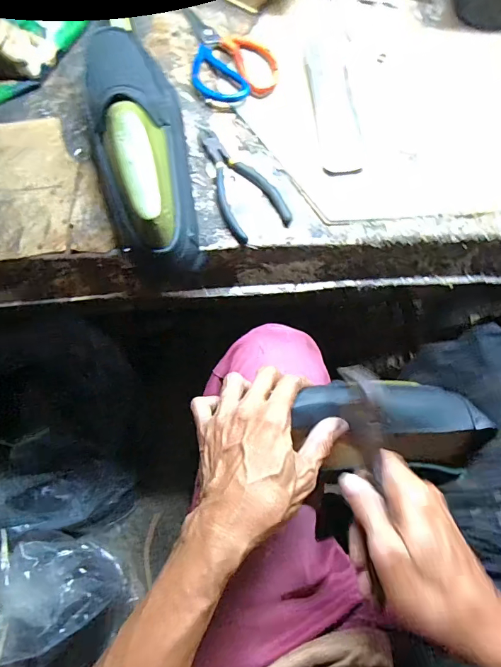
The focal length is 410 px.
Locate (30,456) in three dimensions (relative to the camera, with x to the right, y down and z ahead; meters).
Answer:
(-0.438, 0.246, 0.821)

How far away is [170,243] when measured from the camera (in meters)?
0.374

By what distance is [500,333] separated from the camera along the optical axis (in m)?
0.464

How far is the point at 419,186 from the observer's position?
47.1cm

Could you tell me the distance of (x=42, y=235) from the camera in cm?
44.5

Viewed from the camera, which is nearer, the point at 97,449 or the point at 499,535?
the point at 499,535

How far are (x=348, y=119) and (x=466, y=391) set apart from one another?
0.339m

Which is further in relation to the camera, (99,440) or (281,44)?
(99,440)

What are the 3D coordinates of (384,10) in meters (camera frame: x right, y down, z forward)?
(0.176, -0.425, 0.541)

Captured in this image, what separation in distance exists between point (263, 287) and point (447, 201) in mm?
227

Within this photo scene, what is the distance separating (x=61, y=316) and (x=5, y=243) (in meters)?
0.387

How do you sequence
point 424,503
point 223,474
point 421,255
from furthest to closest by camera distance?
point 421,255 > point 223,474 > point 424,503

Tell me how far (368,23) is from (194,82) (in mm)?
242

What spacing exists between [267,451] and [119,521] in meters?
0.690

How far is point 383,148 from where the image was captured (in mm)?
483

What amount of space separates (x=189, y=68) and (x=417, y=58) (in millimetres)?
290

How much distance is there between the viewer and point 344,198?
1.538 feet

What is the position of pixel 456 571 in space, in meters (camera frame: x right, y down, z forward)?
(0.135, 0.157, 0.270)

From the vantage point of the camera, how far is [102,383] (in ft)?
2.677

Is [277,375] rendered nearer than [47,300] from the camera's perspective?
Yes

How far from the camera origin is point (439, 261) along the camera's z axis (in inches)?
19.57

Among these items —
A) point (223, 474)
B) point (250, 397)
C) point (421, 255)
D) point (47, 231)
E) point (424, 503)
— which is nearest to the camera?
point (424, 503)

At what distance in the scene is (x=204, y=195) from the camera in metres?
0.465
